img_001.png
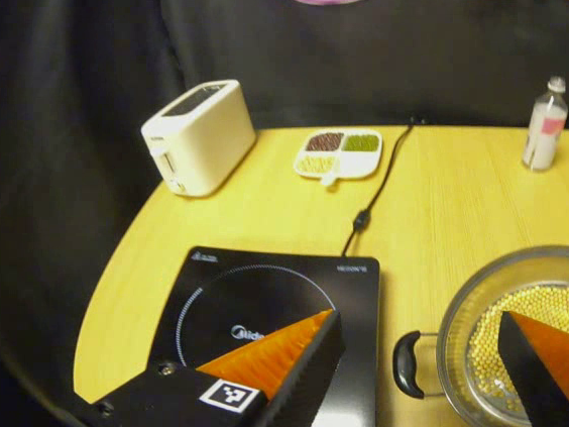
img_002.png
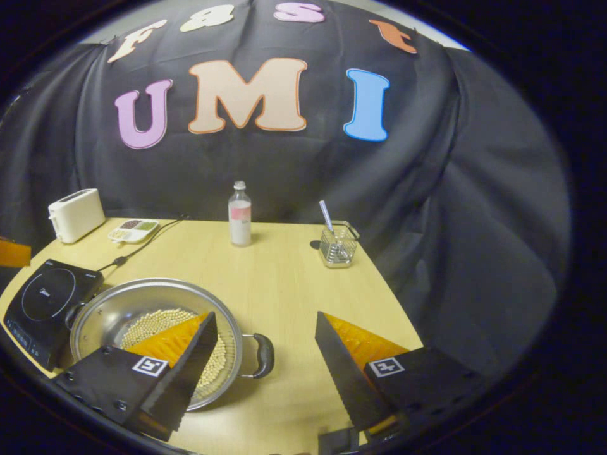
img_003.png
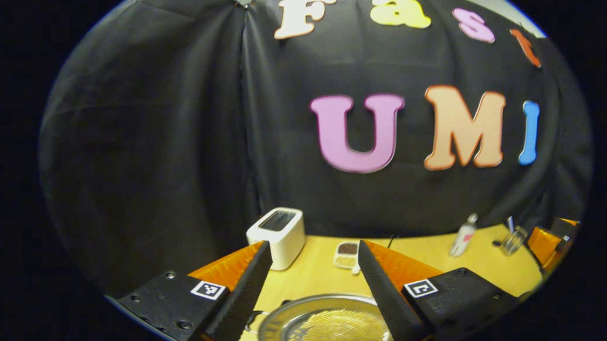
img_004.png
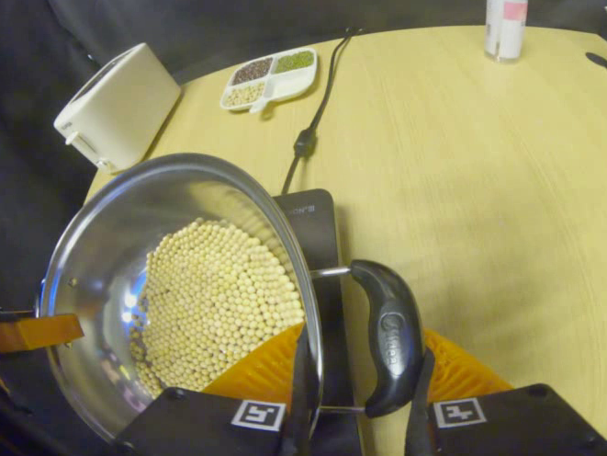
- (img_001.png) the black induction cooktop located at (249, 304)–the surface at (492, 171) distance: 46.6 cm
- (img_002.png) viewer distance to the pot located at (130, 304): 22.9 cm
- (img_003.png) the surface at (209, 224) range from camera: 52.9 cm
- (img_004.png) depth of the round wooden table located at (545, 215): 20.9 cm
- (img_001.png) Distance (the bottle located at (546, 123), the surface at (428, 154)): 23.6 cm
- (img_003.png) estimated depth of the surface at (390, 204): 61.0 cm
